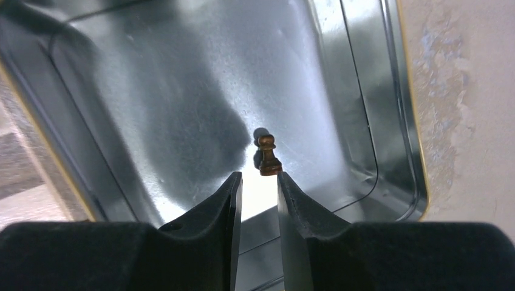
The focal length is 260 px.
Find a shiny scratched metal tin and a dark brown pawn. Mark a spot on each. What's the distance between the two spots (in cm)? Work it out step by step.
Shiny scratched metal tin: pixel (152, 80), depth ≈ 16.1 cm
Dark brown pawn: pixel (271, 167), depth ≈ 17.8 cm
Offset in the image plane ≈ 9.1 cm
Depth offset = 17.8 − 16.1 = 1.7 cm
Total distance = √(offset in the image plane² + depth offset²) = √(9.1² + 1.7²) = 9.3 cm
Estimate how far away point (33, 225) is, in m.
0.034
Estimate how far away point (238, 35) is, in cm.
16.9
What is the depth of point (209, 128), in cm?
17.7
